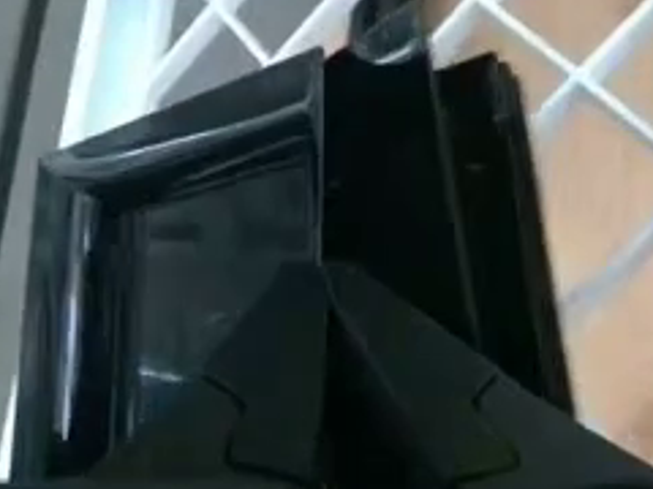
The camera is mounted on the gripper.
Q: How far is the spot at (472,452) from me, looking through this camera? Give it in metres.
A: about 0.065 metres
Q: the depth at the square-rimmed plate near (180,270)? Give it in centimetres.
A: about 13.1 centimetres
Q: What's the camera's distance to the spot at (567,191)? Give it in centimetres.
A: about 28.9 centimetres
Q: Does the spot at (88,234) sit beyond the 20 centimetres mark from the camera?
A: no
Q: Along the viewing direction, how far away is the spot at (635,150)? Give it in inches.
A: about 11.0 inches
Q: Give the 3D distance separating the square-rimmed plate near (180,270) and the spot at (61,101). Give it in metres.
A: about 1.685 metres
